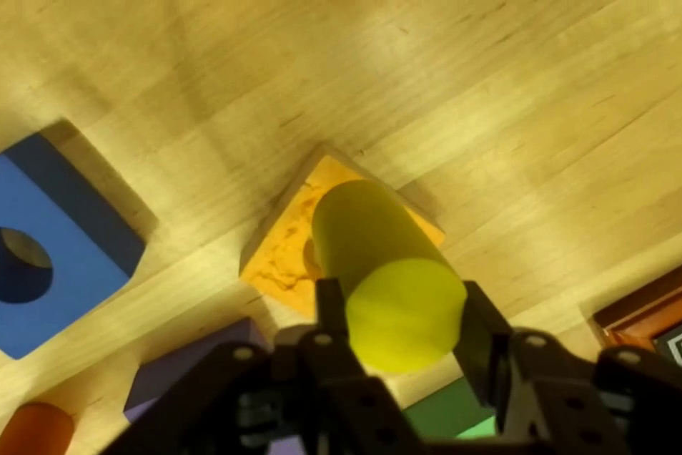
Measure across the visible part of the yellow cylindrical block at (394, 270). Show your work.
Actual size ≈ 3.1 cm
Endpoints: (343, 292), (439, 252)
Size in the image = sqrt((439 - 343)^2 + (292 - 252)^2) = 104 px
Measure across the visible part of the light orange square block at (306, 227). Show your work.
Actual size ≈ 7.6 cm
Endpoints: (272, 296), (342, 155)
Size in the image = sqrt((342 - 272)^2 + (296 - 155)^2) = 157 px
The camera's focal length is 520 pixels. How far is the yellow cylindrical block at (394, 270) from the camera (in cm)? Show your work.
Distance from the camera = focal length * actual size / size in the image = 520 * 3.1 / 104 = 15.5 cm
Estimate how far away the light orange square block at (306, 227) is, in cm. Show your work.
Distance from the camera = focal length * actual size / size in the image = 520 * 7.6 / 157 = 25.2 cm
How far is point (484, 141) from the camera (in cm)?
25.6
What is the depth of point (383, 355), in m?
0.152
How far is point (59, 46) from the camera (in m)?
0.227
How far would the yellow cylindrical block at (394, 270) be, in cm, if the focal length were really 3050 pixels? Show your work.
Distance from the camera = focal length * actual size / size in the image = 3050 * 3.1 / 104 = 90.9 cm
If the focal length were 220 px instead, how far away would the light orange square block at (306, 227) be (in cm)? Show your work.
Distance from the camera = focal length * actual size / size in the image = 220 * 7.6 / 157 = 10.6 cm
